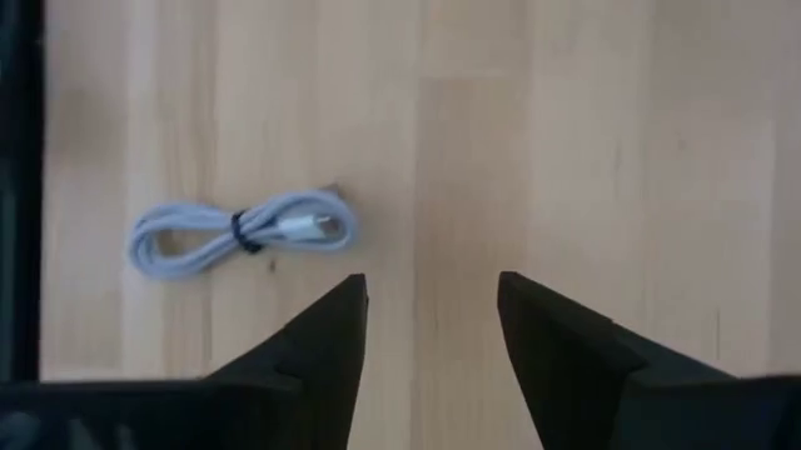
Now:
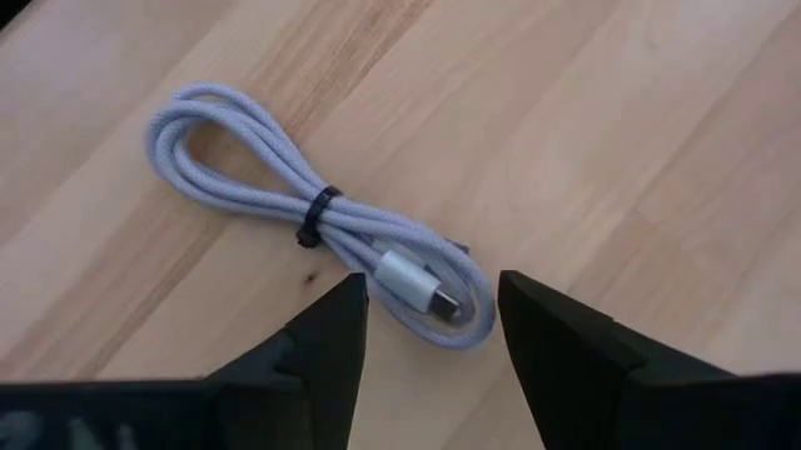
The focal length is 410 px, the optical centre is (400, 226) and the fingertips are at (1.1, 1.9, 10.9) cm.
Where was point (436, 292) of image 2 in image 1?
[316, 221]
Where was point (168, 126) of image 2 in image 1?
[142, 248]
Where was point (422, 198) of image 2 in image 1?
[295, 175]
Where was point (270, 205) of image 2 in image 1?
[216, 249]
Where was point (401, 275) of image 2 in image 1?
[295, 227]
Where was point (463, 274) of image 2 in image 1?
[324, 202]
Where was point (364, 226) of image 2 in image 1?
[265, 216]
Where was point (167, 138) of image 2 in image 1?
[144, 256]
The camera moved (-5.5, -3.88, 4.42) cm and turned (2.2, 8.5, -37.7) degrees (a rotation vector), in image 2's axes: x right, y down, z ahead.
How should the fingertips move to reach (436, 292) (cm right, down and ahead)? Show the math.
Match in image 1: (316, 221)
Lens distortion: small
Corrected for the turn = (316, 221) rotated by (-2.2, -8.5, 37.7) degrees = (272, 164)
Parallax in x = 272 - 436 = -164 px
Pixels from centre = 272 - 400 = -128 px
Depth = (focal length * move right - pixels from centre * move ahead) / parallax = (410 * (-5.5) - (-128) * 4.42) / (-164) = (-2255 - (-565.76)) / (-164) = -1689.24 / (-164) = 10.3 cm
Right of the camera = (x - centre x) * depth / focal length = (436 - 400) * 10.3 / 410 = 0.9 cm
Down from the camera = (y - centre y) * depth / focal length = (292 - 226) * 10.3 / 410 = 1.7 cm
Offset = (right, down, depth) - fingertips = (0.9, 1.7, 10.3) - (1.1, 1.9, 10.9) = (-0.2, -0.2, -0.6) cm
Between the fingers? yes
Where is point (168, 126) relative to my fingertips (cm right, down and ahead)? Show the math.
Match in image 1: (142, 248)
Lens distortion: small
Corrected for the turn = (142, 248) rotated by (-2.2, -8.5, 37.7) degrees = (95, 66)
Parallax in x = 95 - 168 = -73 px
Pixels from centre = 95 - 400 = -305 px
Depth = (focal length * move right - pixels from centre * move ahead) / parallax = (410 * (-5.5) - (-305) * 4.42) / (-73) = (-2255 - (-1348.1)) / (-73) = -906.9 / (-73) = 12.4 cm
Right of the camera = (x - centre x) * depth / focal length = (168 - 400) * 12.4 / 410 = -7.0 cm
Down from the camera = (y - centre y) * depth / focal length = (126 - 226) * 12.4 / 410 = -3.0 cm
Offset = (right, down, depth) - fingertips = (-7.0, -3.0, 12.4) - (1.1, 1.9, 10.9) = (-8.1, -4.9, 1.5) cm
Between the fingers? no
